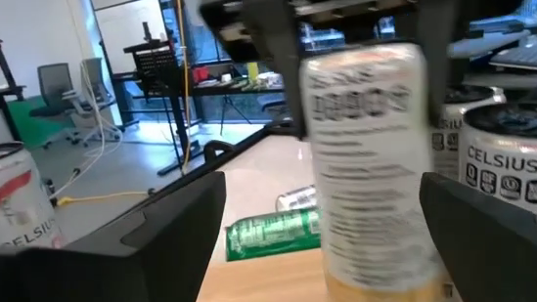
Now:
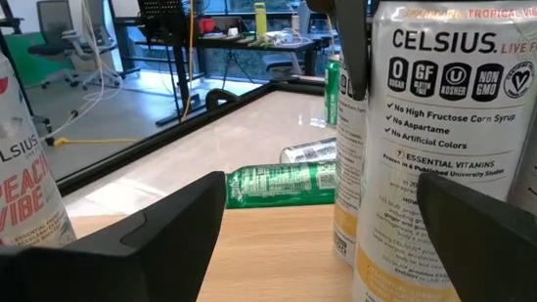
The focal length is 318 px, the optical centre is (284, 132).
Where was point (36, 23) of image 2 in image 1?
[37, 87]
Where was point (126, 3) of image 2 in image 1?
[122, 60]
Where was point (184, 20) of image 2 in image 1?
[178, 72]
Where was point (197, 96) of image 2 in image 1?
[196, 142]
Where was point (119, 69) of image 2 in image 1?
[119, 123]
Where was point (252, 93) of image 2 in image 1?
[248, 140]
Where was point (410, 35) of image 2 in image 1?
moved
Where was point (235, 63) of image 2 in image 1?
[231, 105]
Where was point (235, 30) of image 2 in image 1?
[228, 76]
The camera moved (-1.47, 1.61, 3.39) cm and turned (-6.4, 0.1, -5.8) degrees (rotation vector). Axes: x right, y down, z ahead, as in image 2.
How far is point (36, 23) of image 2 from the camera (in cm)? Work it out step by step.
Same point in image 1: (37, 87)
Lens distortion: small
Corrected for the turn = (37, 87) rotated by (6.4, -0.1, 5.8) degrees = (37, 24)
Shift in x = 37 - 36 = 1 px, too small to triangulate
Depth ≈ 357.7 cm
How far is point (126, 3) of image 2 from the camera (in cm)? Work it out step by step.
Same point in image 1: (122, 60)
Lens distortion: small
Corrected for the turn = (122, 60) rotated by (6.4, -0.1, 5.8) degrees = (126, 5)
Shift in y = 5 - 3 = 2 px, too small to triangulate
Depth ≈ 357.9 cm
